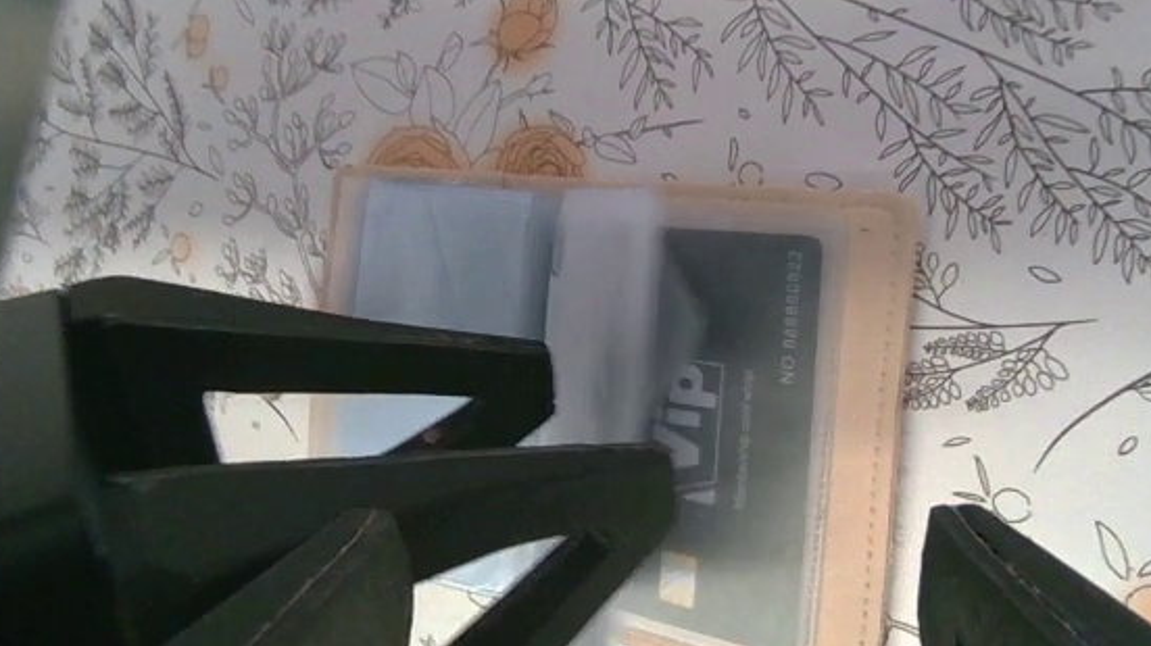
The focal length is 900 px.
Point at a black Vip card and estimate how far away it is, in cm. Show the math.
Pixel: (722, 586)
Edge pixels: (711, 639), (762, 234)
Size in the image = √((762 − 711)² + (639 − 234)²) = 408 px
Actual size ≈ 8.9 cm
Distance from the camera = focal length × actual size / size in the image = 900 × 8.9 / 408 = 19.6 cm
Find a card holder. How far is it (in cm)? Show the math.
Pixel: (797, 257)
Edge pixels: (656, 436), (895, 458)
Size in the image = √((895 − 656)² + (458 − 436)²) = 240 px
Actual size ≈ 5.2 cm
Distance from the camera = focal length × actual size / size in the image = 900 × 5.2 / 240 = 19.5 cm
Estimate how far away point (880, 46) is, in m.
0.18
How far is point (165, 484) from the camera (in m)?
0.09
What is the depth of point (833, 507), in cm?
18.4
